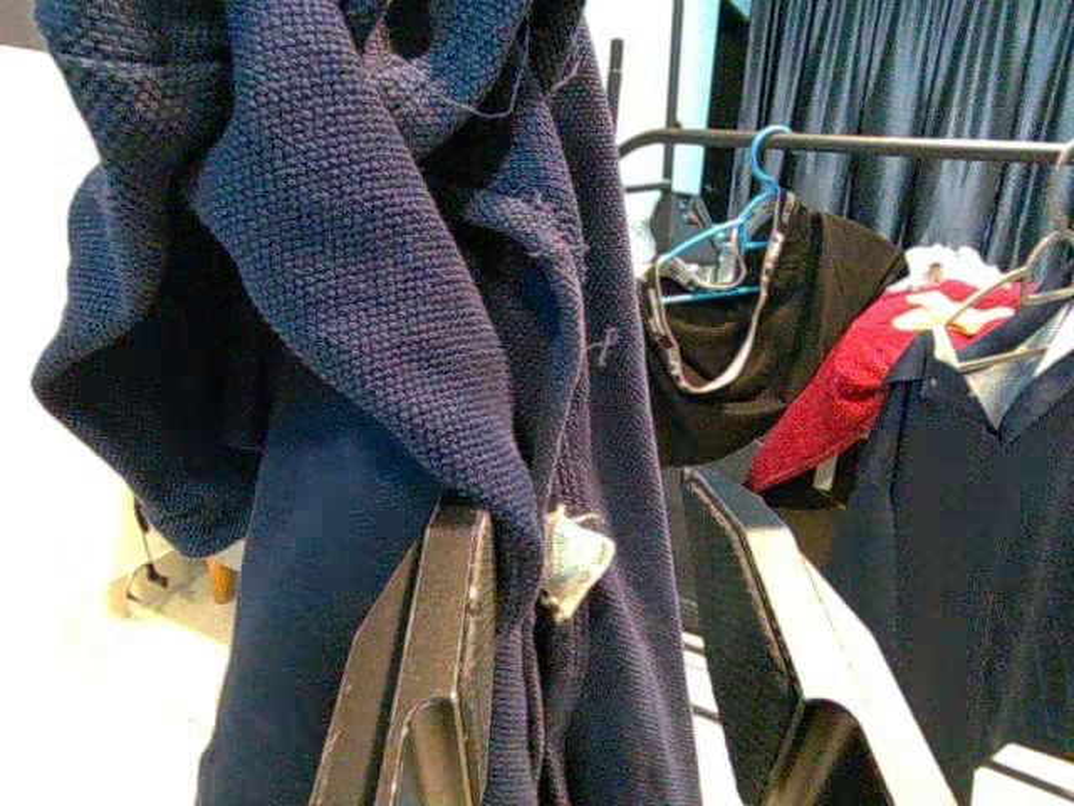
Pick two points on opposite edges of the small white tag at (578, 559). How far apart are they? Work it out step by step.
Actual size ≈ 1.7 cm
Edges: (574, 611), (583, 516)
Apparent size = √((583 − 574)² + (611 − 516)²) = 95 px
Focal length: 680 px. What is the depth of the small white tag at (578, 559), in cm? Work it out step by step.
Distance = focal length × actual size / apparent size = 680 × 1.7 / 95 = 12.2 cm
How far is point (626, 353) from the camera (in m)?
0.14
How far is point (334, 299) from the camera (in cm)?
8.4
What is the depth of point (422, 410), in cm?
8.9
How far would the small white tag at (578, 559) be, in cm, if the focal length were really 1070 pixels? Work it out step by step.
Distance = focal length × actual size / apparent size = 1070 × 1.7 / 95 = 19.1 cm
